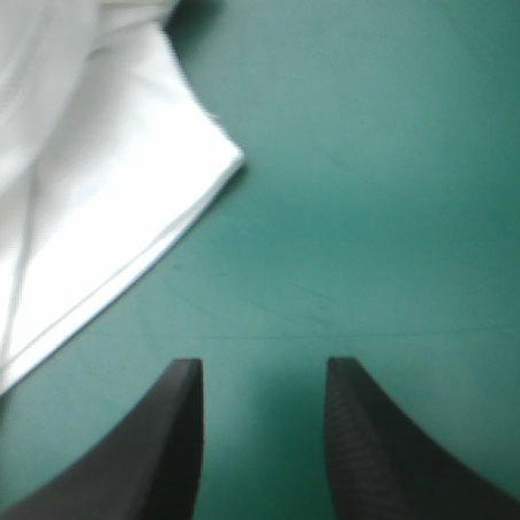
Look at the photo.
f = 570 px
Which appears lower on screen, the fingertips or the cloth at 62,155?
the fingertips
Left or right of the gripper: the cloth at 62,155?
left
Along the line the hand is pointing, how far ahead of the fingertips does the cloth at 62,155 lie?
0.098 m
